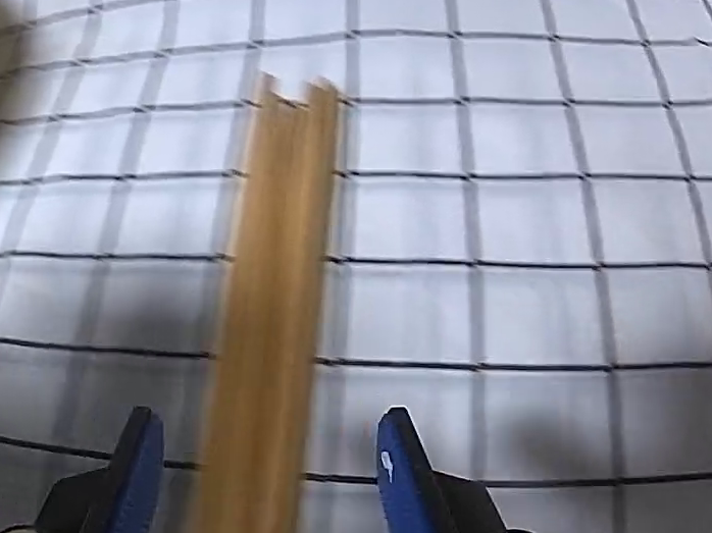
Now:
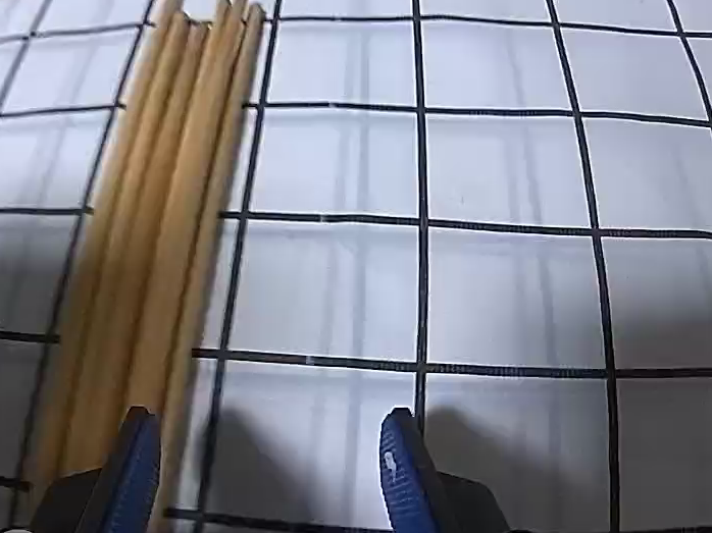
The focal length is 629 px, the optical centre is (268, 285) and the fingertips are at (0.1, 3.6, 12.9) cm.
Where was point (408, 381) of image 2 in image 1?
[467, 392]
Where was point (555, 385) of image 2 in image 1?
[576, 394]
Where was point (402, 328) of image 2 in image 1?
[463, 347]
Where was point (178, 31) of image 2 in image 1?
[275, 110]
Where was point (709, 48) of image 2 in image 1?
[689, 116]
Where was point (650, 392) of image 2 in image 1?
[648, 400]
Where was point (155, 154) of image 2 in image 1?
[270, 212]
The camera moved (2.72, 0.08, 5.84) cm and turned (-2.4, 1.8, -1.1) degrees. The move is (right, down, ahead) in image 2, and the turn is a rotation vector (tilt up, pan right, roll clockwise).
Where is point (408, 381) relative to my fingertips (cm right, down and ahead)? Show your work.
Match in image 1: (467, 392)
Lens distortion: too large to triangulate
Estimated depth ≈ 14.1 cm
Right of the camera = (x − centre x) × depth / focal length = (408 − 268) × 14.1 / 629 = 3.1 cm
Down from the camera = (y − centre y) × depth / focal length = (381 − 285) × 14.1 / 629 = 2.2 cm
From the fingertips = (right, down, depth) − fingertips = (3.1, 2.2, 14.1) − (0.1, 3.6, 12.9) = (3.0, -1.4, 1.2) cm
Is that point where the fingertips would close? maybe
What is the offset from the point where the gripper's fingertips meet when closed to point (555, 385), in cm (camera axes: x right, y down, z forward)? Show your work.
Match in image 1: (576, 394)
Lens distortion: too large to triangulate
Estimated depth ≈ 13.4 cm
Right of the camera ≈ 6.7 cm
Down from the camera ≈ 2.3 cm
From the fingertips = (right, down, depth) − fingertips = (6.7, 2.3, 13.4) − (0.1, 3.6, 12.9) = (6.6, -1.3, 0.5) cm
Is that point where the fingertips would close? no
